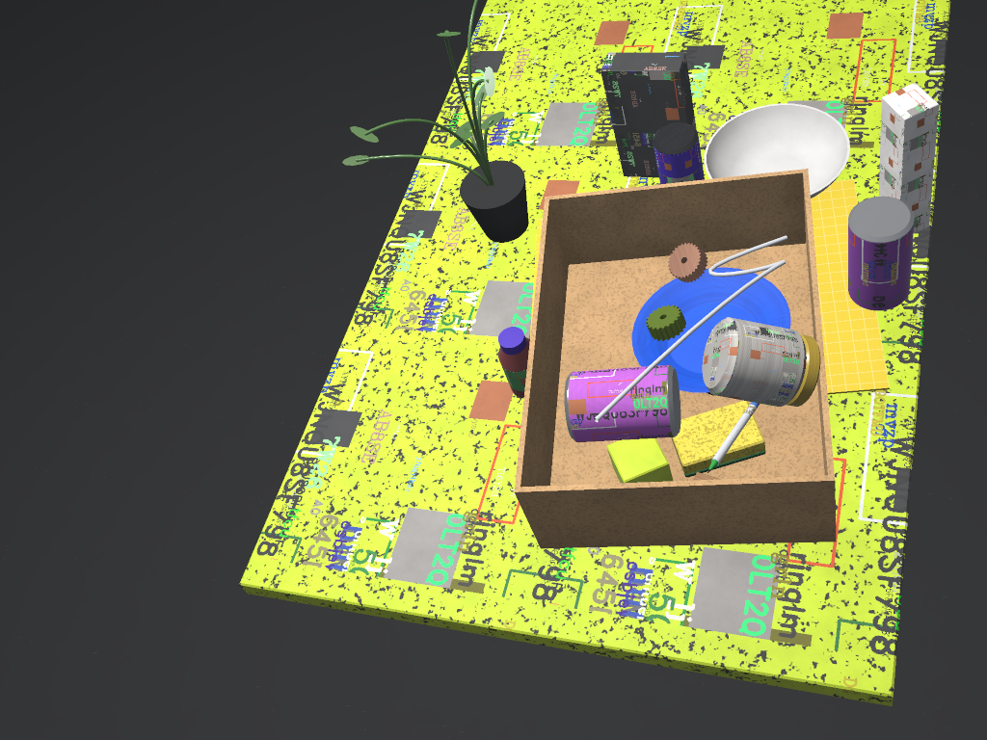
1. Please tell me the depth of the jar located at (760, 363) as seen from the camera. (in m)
Somewhere near 1.06 metres.
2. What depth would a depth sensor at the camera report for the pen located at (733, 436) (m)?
Somewhere near 1.15 metres.
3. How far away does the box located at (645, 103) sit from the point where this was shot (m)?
Close to 1.36 metres.
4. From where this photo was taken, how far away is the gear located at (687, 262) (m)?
1.28 metres or so.
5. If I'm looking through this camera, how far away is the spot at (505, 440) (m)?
The depth is 1.28 metres.
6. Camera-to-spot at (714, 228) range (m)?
1.32 metres from the camera.
